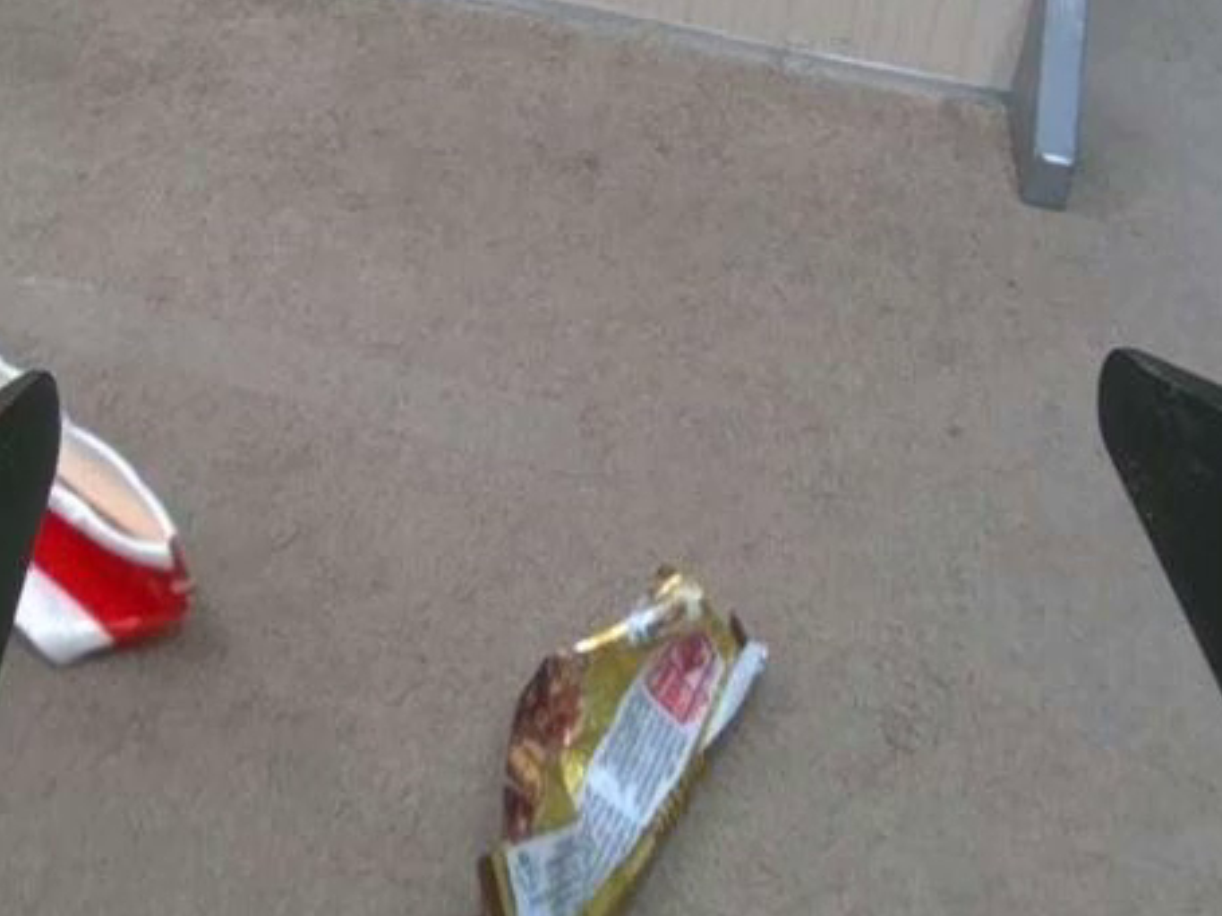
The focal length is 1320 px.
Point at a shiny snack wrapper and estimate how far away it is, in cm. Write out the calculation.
Position in the image: (600, 772)
Opposite edges: (506, 746), (662, 840)
Span in pixels = √((662 - 506)² + (840 - 746)²) = 182 px
Actual span ≈ 6.9 cm
Depth = focal length × actual span / span in pixels = 1320 × 6.9 / 182 = 50.0 cm
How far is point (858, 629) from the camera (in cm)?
63.7
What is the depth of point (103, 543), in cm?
56.1
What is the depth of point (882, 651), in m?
0.628
